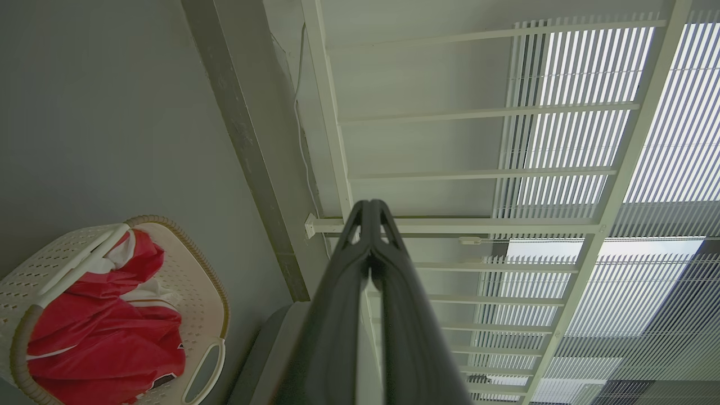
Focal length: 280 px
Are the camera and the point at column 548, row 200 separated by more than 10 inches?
Yes
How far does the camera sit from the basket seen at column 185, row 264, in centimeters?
Approximately 43.5 centimeters
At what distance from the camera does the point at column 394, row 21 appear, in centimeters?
Approximately 81.3 centimeters
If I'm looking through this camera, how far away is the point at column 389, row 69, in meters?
Approximately 0.894 meters
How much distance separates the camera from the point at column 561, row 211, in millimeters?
Approximately 929 millimeters
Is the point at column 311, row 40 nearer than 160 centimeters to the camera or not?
Yes
